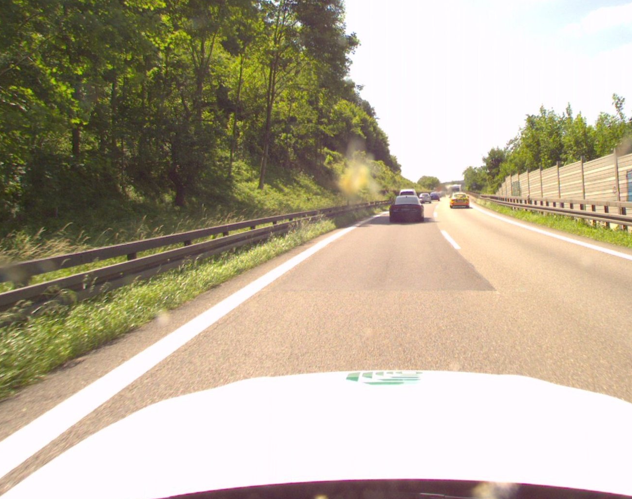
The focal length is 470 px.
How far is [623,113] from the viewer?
21.5 m

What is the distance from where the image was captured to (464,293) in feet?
23.3

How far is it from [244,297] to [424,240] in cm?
878

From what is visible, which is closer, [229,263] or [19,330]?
[19,330]

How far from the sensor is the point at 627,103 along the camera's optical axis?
21.9 meters

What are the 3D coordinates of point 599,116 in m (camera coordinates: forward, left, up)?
(24.49, -16.23, 7.43)

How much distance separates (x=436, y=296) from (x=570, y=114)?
3247 cm

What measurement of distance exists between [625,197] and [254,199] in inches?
859

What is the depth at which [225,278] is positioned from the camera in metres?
8.90

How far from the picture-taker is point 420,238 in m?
16.0

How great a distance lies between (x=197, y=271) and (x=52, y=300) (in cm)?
344

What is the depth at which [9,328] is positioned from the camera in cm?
522

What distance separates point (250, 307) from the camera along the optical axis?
266 inches

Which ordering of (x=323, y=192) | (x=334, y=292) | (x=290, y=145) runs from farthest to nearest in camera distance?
(x=290, y=145)
(x=323, y=192)
(x=334, y=292)

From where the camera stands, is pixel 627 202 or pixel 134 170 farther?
pixel 134 170

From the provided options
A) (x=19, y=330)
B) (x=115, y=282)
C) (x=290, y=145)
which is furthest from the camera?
(x=290, y=145)

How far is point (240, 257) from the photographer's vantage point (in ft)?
34.3

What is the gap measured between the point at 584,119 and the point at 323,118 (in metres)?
25.8

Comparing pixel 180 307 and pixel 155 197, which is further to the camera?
pixel 155 197

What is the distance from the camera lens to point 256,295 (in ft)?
24.7

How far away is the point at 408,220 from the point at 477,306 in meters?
20.8

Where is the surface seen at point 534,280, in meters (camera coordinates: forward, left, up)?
(7.94, -3.84, -0.54)

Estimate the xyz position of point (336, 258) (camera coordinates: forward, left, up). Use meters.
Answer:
(11.41, -0.55, -0.18)
